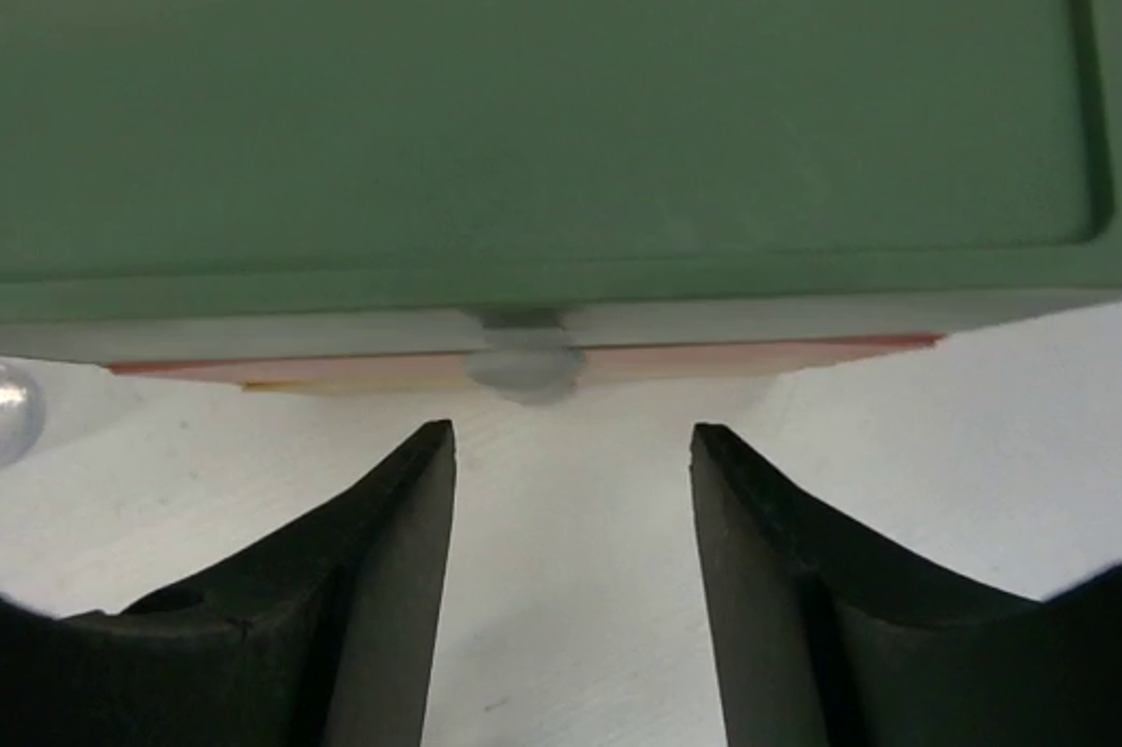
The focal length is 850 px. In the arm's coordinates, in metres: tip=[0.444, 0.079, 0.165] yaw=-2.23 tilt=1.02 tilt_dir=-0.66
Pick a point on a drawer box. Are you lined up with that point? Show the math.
Drawer box: pixel (502, 29)
Where the gripper would land if lowered vertically: (575, 455)
Offset right in the picture ≈ -0.008 m
Offset up in the picture ≈ 0.056 m
Picture right, in the arm's axes = (cos(yaw), sin(yaw)) = (cos(-2.23), sin(-2.23)) = (-0.612, -0.790)
Picture up, in the arm's axes = (-sin(yaw), cos(yaw)) = (0.790, -0.612)
Move = offset right × picture right + offset up × picture up = -0.008 × (-0.612, -0.790) + 0.056 × (0.790, -0.612) = (0.049, -0.028) m
New position = tip + move = (0.444, 0.079) + (0.049, -0.028) = (0.493, 0.051) m
Length of the move = √(0.049² + (-0.028)²) = 0.056 m
Lined up (within 0.02 m)? 0.056 ≥ 0.02, so no
